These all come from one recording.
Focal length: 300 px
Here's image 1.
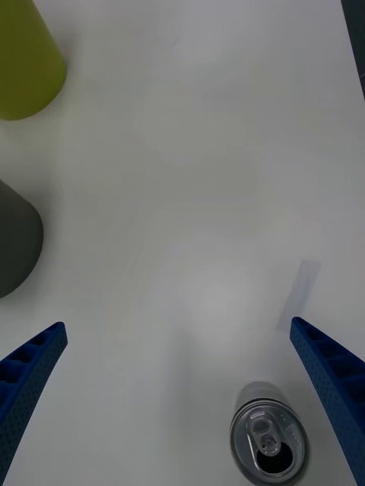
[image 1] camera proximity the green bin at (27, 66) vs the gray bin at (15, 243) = The gray bin.
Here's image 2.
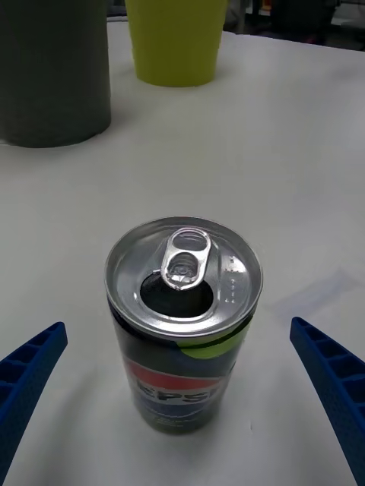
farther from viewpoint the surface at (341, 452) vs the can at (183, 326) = The surface at (341, 452).
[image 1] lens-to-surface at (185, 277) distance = 34.9 cm.
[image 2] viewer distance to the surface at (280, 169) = 34.9 cm.
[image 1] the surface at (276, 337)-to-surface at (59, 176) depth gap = 12.4 cm.
